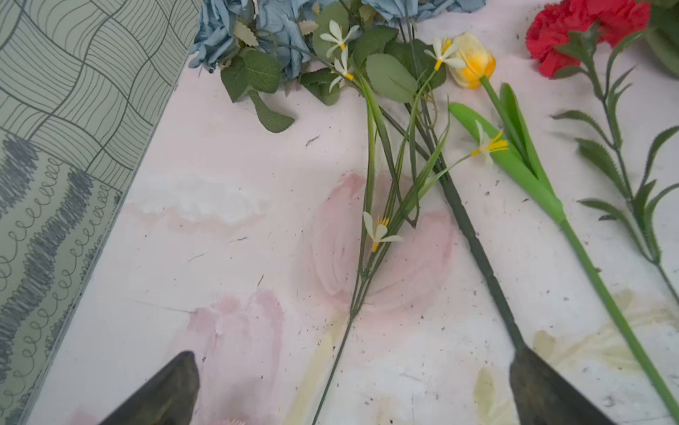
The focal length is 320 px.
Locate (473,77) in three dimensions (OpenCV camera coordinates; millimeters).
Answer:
(108, -103, 247)

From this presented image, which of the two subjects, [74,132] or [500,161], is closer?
[500,161]

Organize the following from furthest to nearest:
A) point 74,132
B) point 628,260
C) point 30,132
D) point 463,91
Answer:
point 74,132 → point 30,132 → point 463,91 → point 628,260

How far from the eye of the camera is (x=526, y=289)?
21.1 cm

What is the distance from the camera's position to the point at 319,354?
0.229 m

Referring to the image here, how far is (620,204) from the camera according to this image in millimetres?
212

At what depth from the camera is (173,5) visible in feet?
1.337

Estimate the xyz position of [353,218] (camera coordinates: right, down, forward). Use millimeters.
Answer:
(11, 4, 254)

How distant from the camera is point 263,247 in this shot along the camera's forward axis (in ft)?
0.870

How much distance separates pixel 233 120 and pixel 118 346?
0.659 ft

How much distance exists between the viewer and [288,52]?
0.963 feet

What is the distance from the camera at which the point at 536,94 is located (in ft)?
0.824

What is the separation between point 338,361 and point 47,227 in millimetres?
296

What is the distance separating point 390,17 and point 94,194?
13.46 inches

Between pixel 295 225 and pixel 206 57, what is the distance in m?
0.146

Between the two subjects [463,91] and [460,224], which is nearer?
[460,224]

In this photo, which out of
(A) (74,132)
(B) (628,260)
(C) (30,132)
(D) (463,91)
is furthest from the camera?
(A) (74,132)

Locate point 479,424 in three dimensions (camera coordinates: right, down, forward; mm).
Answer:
(84, 117, 196)

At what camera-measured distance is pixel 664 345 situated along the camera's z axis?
18.5cm

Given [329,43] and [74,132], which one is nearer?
[329,43]

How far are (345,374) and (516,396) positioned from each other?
0.145 metres

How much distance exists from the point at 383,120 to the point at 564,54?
0.150m

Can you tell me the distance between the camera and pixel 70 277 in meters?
0.341
